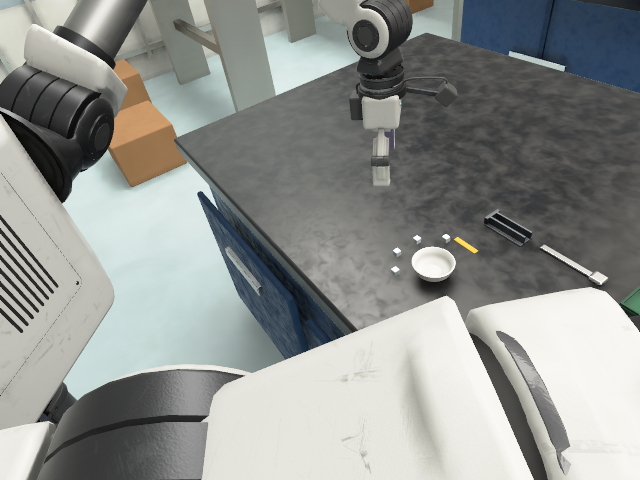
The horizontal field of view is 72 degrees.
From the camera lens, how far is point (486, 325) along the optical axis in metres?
0.113

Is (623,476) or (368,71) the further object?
(368,71)

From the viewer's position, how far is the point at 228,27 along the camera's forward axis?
8.774 feet

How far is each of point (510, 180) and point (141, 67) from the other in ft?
13.041

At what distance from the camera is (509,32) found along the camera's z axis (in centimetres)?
259.6

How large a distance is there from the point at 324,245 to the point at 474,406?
3.100 ft

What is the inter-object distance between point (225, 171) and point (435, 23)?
3.755 m

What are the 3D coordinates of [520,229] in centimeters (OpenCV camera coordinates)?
(44.0, -2.3, 96.4)

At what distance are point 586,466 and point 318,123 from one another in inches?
57.03

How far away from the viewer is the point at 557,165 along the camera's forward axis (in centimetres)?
113.6

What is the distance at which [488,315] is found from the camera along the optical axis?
0.381 feet

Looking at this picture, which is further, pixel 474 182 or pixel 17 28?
pixel 17 28

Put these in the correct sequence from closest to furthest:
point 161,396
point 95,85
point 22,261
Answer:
point 161,396 < point 22,261 < point 95,85

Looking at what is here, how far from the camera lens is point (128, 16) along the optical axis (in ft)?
1.752

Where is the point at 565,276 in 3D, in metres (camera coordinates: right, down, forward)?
(0.491, 0.073, 0.879)

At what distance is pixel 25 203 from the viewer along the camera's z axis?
418mm

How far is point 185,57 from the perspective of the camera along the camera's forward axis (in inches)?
153.43

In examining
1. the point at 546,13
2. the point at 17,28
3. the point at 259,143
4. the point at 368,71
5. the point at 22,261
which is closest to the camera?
the point at 22,261

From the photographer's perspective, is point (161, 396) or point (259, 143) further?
point (259, 143)

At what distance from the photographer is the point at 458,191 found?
111.4 centimetres

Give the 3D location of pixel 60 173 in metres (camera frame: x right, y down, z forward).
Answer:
(-0.279, -0.071, 0.472)

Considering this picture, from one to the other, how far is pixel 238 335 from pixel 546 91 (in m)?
1.480

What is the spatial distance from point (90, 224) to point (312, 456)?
9.438 feet
